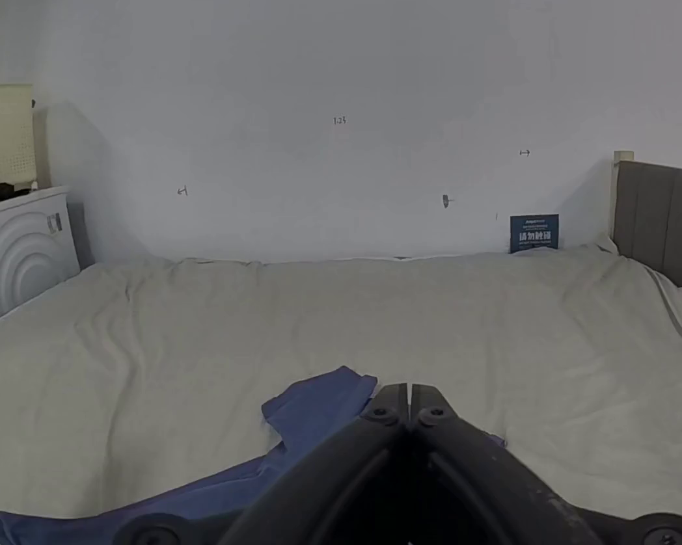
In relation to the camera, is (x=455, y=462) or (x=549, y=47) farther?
(x=549, y=47)

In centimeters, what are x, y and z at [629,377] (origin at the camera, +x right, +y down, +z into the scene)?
(43.5, 18.1, 44.1)

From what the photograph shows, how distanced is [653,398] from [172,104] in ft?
5.264

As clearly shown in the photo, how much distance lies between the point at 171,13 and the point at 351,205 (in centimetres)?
104.4

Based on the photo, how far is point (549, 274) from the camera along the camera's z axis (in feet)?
2.839

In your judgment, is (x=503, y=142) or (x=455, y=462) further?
(x=503, y=142)

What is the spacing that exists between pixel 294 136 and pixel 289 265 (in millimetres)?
427

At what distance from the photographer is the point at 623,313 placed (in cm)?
60.6

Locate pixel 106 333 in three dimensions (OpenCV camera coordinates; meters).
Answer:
(-0.567, 0.156, 0.784)

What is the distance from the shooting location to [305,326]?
30.85 inches

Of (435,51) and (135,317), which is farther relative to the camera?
(435,51)

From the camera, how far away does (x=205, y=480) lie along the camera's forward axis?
41.3 cm

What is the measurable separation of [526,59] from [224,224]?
1.201m

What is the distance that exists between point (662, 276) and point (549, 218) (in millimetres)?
491

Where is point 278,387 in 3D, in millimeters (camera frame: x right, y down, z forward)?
(-105, 188, 590)

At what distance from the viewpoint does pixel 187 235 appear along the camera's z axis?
1.389 m

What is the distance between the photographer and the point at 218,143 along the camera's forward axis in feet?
4.083

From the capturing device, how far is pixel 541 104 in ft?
3.212

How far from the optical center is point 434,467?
0.077m

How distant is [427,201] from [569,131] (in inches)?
21.47

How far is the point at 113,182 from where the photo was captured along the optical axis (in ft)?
4.581

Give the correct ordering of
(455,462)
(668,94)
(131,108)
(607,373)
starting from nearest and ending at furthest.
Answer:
(455,462) → (607,373) → (668,94) → (131,108)

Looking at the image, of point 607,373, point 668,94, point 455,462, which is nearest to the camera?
point 455,462
